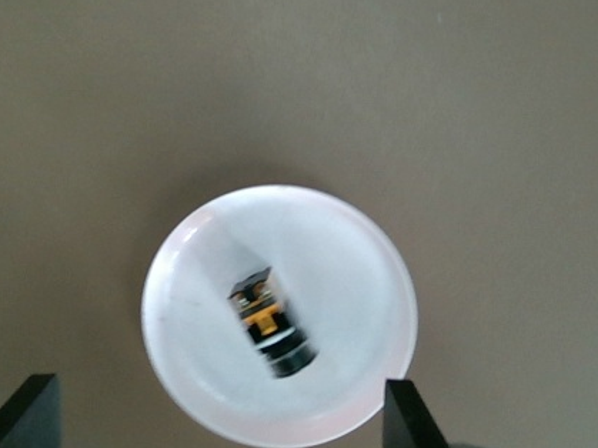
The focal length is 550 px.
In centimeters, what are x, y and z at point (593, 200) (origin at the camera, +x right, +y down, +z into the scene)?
(19.3, -1.6, 37.4)

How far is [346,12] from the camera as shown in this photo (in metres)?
0.36

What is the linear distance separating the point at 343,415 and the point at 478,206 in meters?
0.17

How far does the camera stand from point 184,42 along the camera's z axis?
0.36 meters

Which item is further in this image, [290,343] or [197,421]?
[197,421]

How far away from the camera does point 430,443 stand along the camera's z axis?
0.12 meters

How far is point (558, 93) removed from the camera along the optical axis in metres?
0.36

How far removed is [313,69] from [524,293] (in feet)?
0.68

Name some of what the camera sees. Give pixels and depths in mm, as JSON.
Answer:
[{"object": "pale pink plate", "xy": [190, 375], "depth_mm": 399}, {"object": "orange switch", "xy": [273, 324], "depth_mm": 361}]

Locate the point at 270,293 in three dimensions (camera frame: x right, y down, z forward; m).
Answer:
(-0.019, 0.045, 0.367)

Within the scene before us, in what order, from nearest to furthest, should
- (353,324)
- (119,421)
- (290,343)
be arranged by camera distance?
(290,343), (353,324), (119,421)

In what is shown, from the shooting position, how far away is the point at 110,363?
0.41 metres

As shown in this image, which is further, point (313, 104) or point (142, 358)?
point (142, 358)

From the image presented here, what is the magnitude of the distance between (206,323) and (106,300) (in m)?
0.08

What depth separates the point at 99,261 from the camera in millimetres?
393

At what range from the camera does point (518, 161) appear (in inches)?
14.60

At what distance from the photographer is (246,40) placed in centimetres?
36.1

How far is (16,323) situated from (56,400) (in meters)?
0.29
